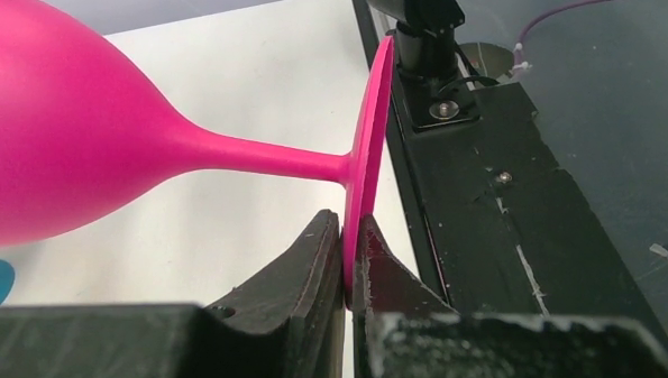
- Hey, which is nearer the camera, point x=241, y=313 or point x=422, y=37?
- point x=241, y=313
- What's the distance to point x=148, y=82 from the camera position? Use centimetres. No need to be exact.
- 14 centimetres
- Between point x=33, y=265 and point x=322, y=105, which is further from where the shot was taken?
- point x=322, y=105
- i need the depth for point x=278, y=29
Use centimetres. No need to be exact.
- 68 centimetres
- point x=348, y=141 further than 95 centimetres from cam
- no
- Point x=241, y=313 to point x=322, y=105, how far? Use centimetres. No need to be exact.
- 48 centimetres
